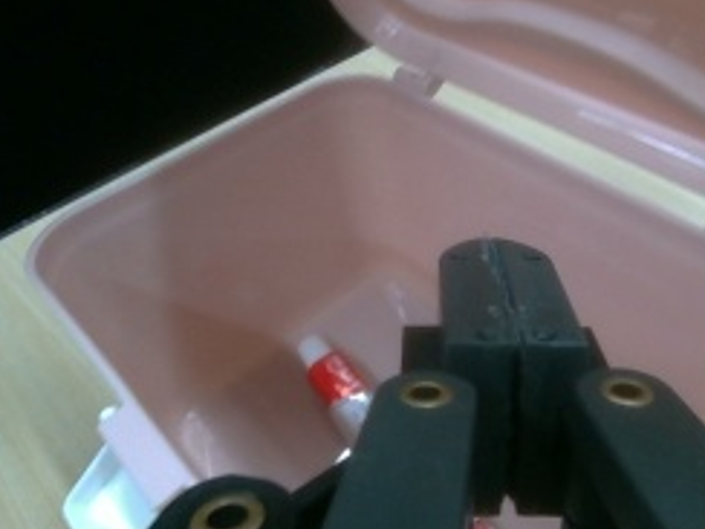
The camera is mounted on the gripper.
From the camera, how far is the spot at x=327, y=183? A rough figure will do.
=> 0.30 m
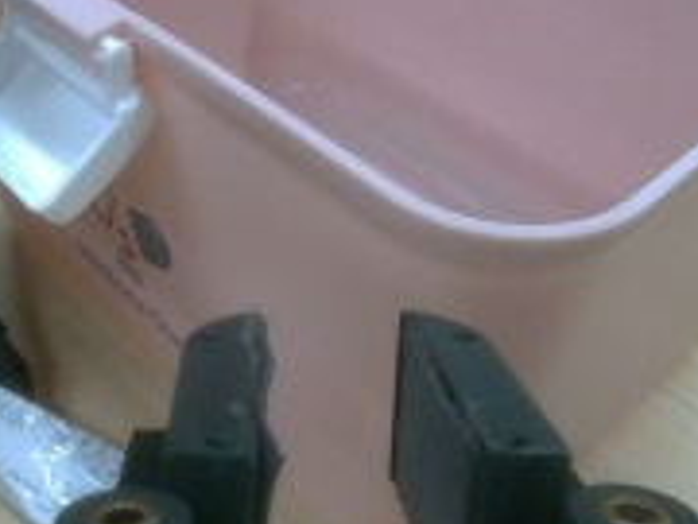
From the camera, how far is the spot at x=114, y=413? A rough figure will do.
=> 0.24 m
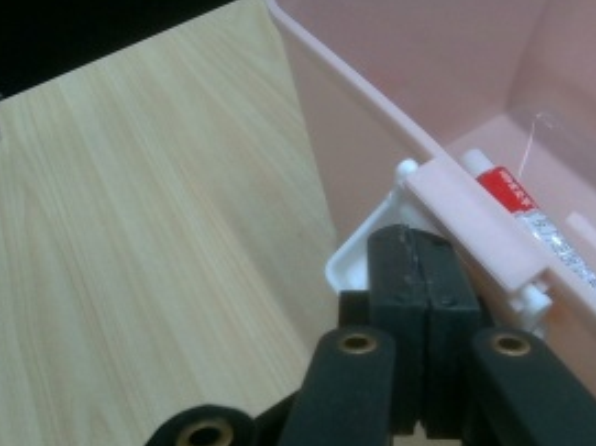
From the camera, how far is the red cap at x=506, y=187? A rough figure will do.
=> 0.22 m
